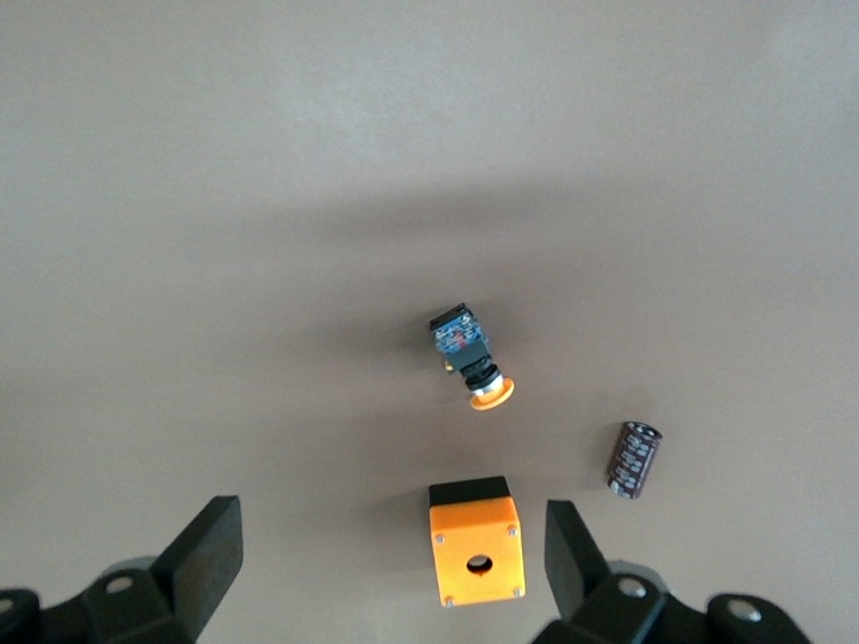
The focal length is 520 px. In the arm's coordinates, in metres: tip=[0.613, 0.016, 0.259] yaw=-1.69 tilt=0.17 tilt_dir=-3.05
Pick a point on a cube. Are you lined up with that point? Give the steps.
Cube: at (475, 542)
Where the gripper would land: (403, 306)
Error right in the image ≈ 0.053 m
Error up in the image ≈ -0.185 m
Image right, in the arm's axes = (cos(yaw), sin(yaw)) = (cos(-1.69), sin(-1.69)) = (-0.119, -0.993)
Image up, in the arm's axes = (-sin(yaw), cos(yaw)) = (0.993, -0.119)
Move = error right × image right + error up × image up = 0.053 × (-0.119, -0.993) + (-0.185) × (0.993, -0.119) = (-0.190, -0.031) m
Goal = tip + move = (0.613, 0.016) + (-0.190, -0.031) = (0.423, -0.015) m
Length of the move = √((-0.190)² + (-0.031)²) = 0.193 m
Lined up (within 0.02 m)? 0.193 ≥ 0.02, so no
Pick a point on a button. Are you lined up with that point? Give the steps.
Button: at (470, 354)
Where the gripper would land: (403, 306)
Error right in the image ≈ 0.050 m
Error up in the image ≈ -0.033 m
Image right, in the arm's axes = (cos(yaw), sin(yaw)) = (cos(-1.69), sin(-1.69)) = (-0.119, -0.993)
Image up, in the arm's axes = (-sin(yaw), cos(yaw)) = (0.993, -0.119)
Move = error right × image right + error up × image up = 0.050 × (-0.119, -0.993) + (-0.033) × (0.993, -0.119) = (-0.039, -0.046) m
Goal = tip + move = (0.613, 0.016) + (-0.039, -0.046) = (0.574, -0.030) m
Length of the move = √((-0.039)² + (-0.046)²) = 0.060 m
Lined up (within 0.02 m)? 0.060 ≥ 0.02, so no
